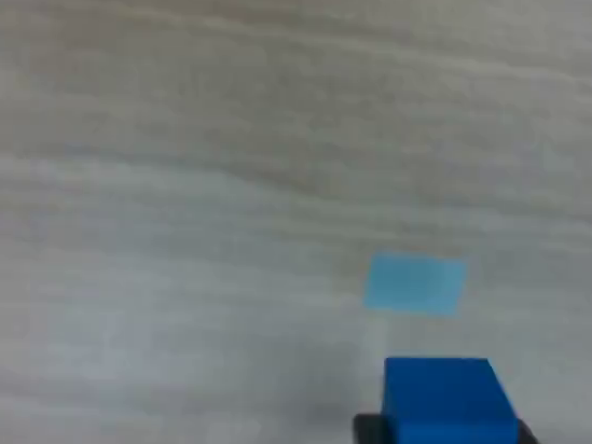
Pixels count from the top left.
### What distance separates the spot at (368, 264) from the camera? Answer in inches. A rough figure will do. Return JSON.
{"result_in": 7}

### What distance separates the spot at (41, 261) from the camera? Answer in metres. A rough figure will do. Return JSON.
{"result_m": 0.18}

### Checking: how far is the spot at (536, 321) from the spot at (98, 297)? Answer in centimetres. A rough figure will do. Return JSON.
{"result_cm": 13}

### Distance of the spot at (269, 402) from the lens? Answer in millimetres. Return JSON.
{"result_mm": 207}

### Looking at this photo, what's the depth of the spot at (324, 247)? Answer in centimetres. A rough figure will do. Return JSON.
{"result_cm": 18}

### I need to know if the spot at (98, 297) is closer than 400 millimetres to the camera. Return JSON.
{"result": true}

